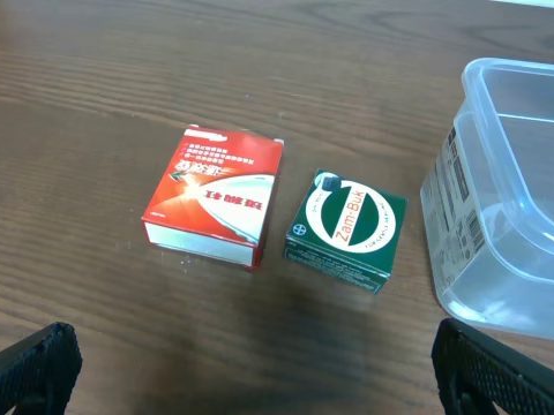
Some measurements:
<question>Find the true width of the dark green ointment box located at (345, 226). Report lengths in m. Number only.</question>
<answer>0.061</answer>
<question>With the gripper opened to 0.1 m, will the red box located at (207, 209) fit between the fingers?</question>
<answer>Yep</answer>
